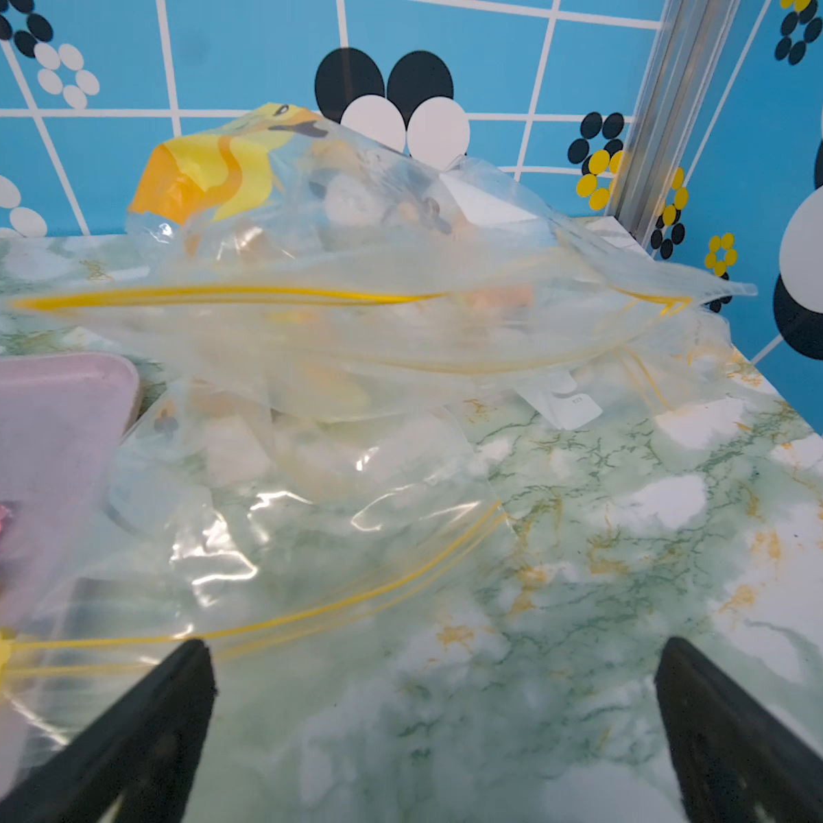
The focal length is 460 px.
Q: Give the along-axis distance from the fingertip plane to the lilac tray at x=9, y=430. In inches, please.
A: About 5.1in, forward only.
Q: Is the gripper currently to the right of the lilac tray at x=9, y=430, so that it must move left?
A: yes
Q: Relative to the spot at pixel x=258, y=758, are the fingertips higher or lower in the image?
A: In the image, the fingertips appear higher than the spot at pixel x=258, y=758.
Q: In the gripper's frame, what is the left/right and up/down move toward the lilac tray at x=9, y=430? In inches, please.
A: Go 8.0in left and 0.9in down.
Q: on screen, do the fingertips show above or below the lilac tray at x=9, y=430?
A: In the photo, the fingertips are below the lilac tray at x=9, y=430.
